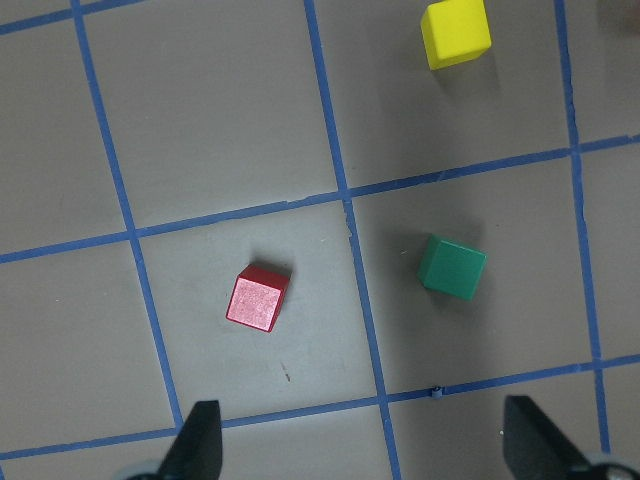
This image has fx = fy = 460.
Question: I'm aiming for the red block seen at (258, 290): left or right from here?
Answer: left

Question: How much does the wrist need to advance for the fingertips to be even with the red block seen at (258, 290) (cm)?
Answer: 30.0

